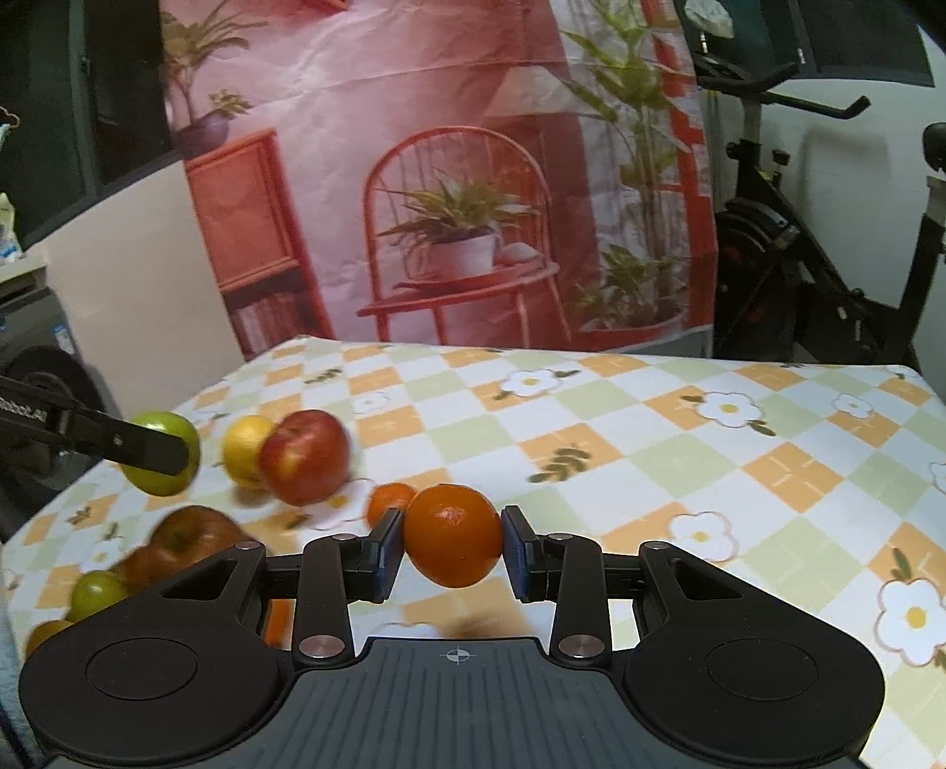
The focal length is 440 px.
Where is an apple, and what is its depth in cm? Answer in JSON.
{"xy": [303, 458], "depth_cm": 27.2}
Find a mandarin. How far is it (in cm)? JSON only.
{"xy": [451, 524], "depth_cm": 13.4}
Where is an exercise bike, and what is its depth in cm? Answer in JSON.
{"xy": [770, 310], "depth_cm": 96.5}
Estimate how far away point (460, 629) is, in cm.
19.3
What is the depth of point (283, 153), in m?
0.723
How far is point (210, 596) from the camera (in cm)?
7.4
